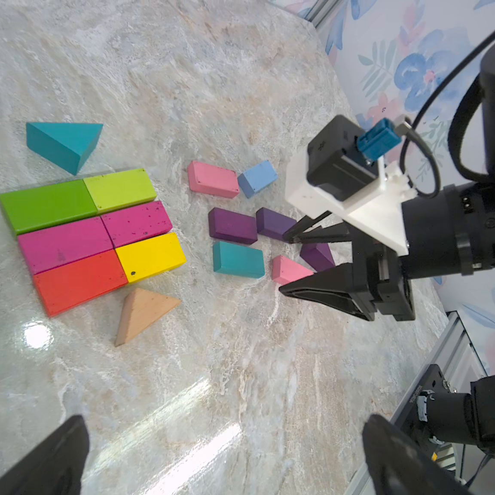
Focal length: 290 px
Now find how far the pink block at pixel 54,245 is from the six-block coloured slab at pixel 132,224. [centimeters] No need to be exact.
6cm
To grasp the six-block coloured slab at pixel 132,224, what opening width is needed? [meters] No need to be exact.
0.03m
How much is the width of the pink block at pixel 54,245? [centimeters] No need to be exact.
3cm
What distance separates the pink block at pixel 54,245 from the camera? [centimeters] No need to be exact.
22cm
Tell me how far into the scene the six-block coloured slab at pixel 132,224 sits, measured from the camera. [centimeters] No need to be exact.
26cm
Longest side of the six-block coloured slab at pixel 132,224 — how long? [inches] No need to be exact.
2in
